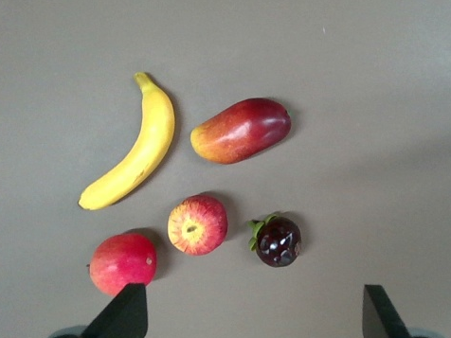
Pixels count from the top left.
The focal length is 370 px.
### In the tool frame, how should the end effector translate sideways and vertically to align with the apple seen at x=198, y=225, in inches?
3.3 in to the left, 1.3 in down

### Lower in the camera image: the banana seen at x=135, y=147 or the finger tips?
the finger tips

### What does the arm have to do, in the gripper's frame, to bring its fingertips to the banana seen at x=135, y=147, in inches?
6.5 in to the left, 2.3 in up, 11.6 in forward

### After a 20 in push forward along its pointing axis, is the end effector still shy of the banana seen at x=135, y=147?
no

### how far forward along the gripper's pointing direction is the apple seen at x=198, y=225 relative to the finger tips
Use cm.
26.2 cm

